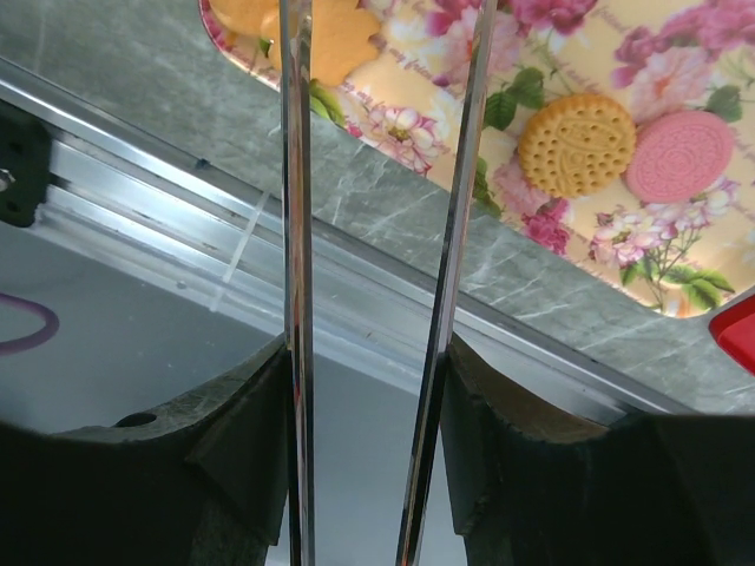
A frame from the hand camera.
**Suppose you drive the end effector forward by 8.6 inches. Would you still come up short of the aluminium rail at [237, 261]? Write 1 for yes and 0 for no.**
0

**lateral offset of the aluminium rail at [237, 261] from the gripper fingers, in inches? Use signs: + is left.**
3.3

